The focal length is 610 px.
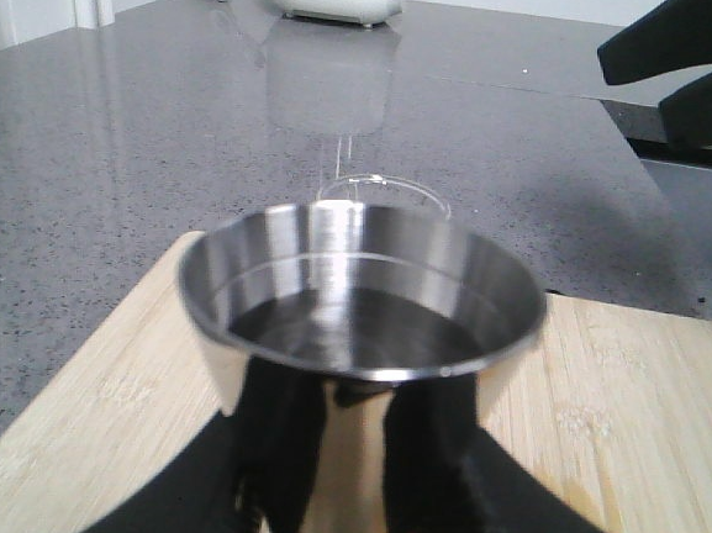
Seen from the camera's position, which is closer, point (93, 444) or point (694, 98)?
point (93, 444)

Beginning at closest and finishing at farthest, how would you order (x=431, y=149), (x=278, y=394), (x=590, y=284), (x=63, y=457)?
(x=278, y=394) < (x=63, y=457) < (x=590, y=284) < (x=431, y=149)

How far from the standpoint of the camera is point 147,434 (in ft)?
0.658

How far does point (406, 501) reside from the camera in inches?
2.99

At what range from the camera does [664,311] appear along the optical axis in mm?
330

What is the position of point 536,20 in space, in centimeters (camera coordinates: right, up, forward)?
(33.4, 45.7, 112.9)

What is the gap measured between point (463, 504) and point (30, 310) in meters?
0.252

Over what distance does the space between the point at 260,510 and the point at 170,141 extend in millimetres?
407

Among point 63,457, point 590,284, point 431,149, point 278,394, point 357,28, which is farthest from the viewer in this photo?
point 357,28

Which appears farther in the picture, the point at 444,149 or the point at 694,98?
the point at 444,149

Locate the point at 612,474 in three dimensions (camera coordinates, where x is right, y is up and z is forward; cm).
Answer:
(8.5, -6.9, 20.8)

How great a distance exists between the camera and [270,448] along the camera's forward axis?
7.1cm

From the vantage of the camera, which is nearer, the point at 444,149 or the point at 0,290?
the point at 0,290

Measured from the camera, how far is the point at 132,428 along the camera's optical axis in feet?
0.662

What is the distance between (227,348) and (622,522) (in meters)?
0.174

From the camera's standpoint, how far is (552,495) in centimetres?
7.9

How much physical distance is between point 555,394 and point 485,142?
33.4 centimetres

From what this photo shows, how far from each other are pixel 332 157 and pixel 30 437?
31.6 cm

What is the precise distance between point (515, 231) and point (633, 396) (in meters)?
0.167

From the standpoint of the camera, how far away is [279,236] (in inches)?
3.56

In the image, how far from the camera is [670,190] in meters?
0.740

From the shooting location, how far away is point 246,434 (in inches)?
2.90

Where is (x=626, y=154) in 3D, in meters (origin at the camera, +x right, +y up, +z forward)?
(0.237, 0.098, 0.541)
